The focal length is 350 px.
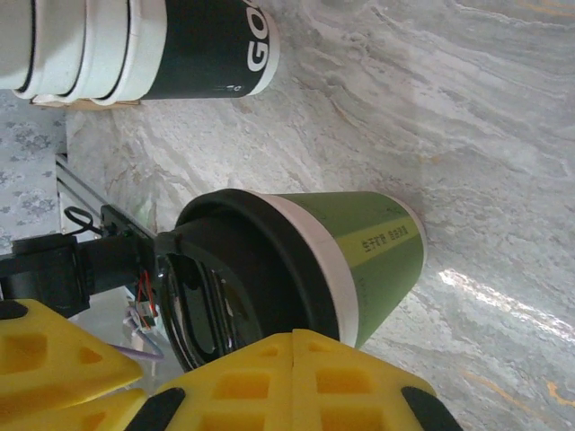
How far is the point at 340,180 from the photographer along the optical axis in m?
0.23

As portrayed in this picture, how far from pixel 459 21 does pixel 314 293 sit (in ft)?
0.50

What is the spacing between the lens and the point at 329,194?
0.517 feet

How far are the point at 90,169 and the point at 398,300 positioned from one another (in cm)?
50.5

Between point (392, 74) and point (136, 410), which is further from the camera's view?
point (392, 74)

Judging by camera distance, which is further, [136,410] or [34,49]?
[34,49]

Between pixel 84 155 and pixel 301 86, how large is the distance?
424 millimetres

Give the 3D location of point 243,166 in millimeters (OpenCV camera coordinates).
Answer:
(-37, -40, 288)

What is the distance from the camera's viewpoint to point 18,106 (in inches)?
21.52

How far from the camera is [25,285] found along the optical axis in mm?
320

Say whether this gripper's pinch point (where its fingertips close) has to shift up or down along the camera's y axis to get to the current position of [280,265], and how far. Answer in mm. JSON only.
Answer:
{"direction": "up", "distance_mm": 21}

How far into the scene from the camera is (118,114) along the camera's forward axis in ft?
1.39

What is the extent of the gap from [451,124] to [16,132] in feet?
2.13

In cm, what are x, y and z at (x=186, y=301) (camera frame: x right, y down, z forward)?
(-3.7, 3.1, 12.6)

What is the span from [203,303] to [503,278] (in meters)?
0.15

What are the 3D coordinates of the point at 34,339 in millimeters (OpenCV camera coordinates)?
(-73, 35, 99)

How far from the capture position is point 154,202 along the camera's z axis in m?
0.40

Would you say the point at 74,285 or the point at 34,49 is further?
the point at 74,285

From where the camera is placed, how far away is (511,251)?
0.553ft

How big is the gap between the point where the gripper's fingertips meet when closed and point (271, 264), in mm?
24

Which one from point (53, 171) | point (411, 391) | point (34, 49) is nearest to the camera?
point (411, 391)

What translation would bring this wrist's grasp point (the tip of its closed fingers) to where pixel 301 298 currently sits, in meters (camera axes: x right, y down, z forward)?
(0.003, -0.012, 0.007)

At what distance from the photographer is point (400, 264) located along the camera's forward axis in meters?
0.15

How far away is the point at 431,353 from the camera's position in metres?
0.20

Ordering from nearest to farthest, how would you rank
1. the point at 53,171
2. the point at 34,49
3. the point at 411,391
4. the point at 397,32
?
the point at 411,391 → the point at 34,49 → the point at 397,32 → the point at 53,171

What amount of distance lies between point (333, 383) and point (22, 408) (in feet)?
0.26

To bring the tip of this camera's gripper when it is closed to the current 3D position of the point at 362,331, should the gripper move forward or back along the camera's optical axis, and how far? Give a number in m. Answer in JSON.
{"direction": "forward", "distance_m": 0.026}
